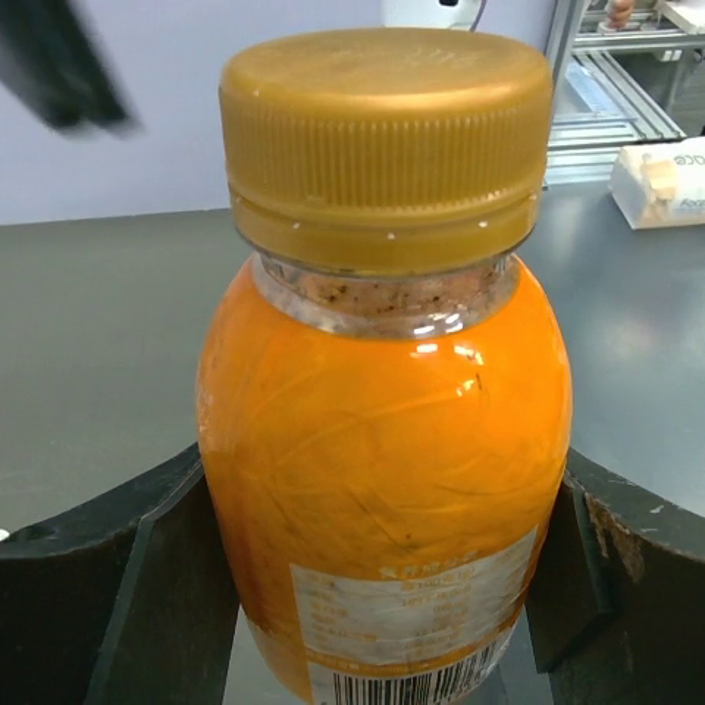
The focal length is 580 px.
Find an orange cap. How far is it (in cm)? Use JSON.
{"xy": [388, 146], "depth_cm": 5.5}
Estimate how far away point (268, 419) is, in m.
0.075
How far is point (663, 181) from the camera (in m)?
0.723
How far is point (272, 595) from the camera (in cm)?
9.1
